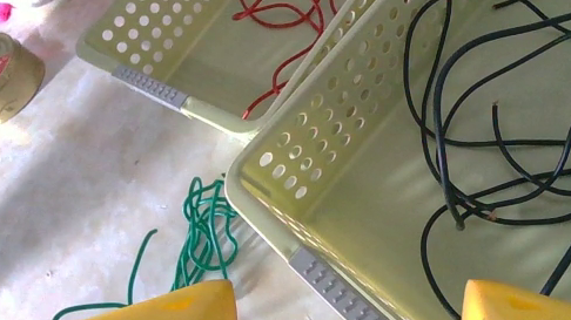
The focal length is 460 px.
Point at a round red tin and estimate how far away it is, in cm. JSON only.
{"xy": [0, 72], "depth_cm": 45.4}
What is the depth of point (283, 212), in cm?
28.7
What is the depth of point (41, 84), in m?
0.489
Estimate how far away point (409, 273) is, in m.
0.272
